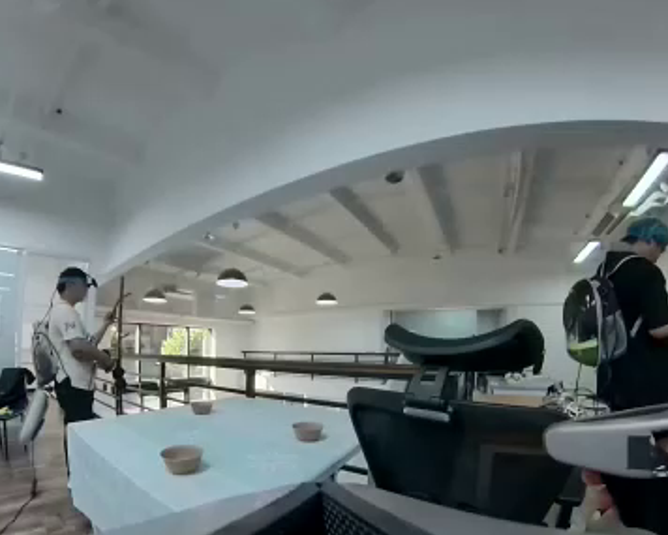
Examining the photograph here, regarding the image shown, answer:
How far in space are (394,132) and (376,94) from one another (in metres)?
0.363

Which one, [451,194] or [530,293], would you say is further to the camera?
[530,293]

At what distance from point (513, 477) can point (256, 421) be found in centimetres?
96.4

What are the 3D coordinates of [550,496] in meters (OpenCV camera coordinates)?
(0.449, 0.413, 0.365)

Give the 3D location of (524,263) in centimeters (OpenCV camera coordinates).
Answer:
(434.2, -28.1, 603.9)

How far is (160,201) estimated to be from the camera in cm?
282.8

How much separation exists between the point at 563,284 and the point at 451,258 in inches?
104.49

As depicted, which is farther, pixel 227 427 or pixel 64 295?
pixel 64 295

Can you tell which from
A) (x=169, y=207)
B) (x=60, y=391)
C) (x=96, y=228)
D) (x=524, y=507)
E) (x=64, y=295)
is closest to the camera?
(x=524, y=507)

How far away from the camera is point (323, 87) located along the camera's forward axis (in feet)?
6.528

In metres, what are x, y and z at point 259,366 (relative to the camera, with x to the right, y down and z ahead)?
(-0.485, 0.634, 1.717)

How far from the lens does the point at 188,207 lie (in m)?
2.457

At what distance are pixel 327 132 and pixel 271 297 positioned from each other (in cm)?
649.2

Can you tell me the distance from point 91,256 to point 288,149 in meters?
3.497

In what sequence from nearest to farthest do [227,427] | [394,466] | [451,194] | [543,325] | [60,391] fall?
1. [394,466]
2. [227,427]
3. [60,391]
4. [451,194]
5. [543,325]

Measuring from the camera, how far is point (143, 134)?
123.55 inches

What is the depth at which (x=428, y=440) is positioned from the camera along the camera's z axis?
504mm

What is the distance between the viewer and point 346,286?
304.73 inches

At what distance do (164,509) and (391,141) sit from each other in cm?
179.9

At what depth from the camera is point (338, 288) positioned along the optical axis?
25.571 feet

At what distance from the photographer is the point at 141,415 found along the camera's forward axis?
0.961 metres

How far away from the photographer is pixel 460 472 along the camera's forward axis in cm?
46.2

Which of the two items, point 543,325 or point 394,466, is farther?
point 543,325
